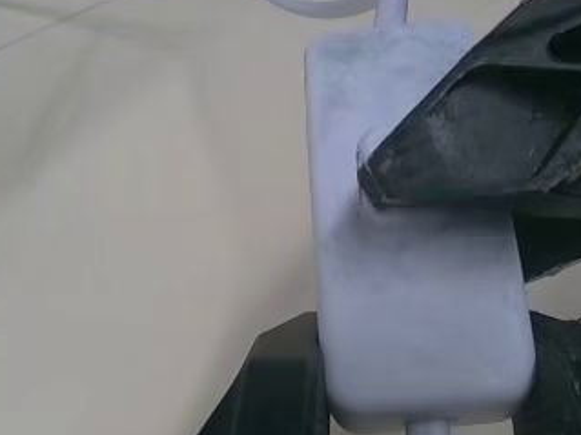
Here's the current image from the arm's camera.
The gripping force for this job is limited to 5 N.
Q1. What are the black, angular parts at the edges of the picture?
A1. Fingers of a gripper

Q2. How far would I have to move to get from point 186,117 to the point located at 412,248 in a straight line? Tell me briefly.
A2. Roughly 25.0 centimetres.

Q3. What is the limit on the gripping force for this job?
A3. The gripping force is limited to 5 N.

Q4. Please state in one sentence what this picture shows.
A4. The picture shows a close-up of a pale, rounded rectangular object held by dark gripper fingers in front of a plain cream-coloured surface.

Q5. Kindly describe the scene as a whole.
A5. A whitish, block-like object with rounded corners and a narrow stem at its top is very close to the camera, with black gripper parts around it. Behind it lies a largely plain cream surface with faint shadows, and part of a pale curved object is visible at the top edge.

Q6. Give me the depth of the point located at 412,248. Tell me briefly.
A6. About 8.1 centimetres.

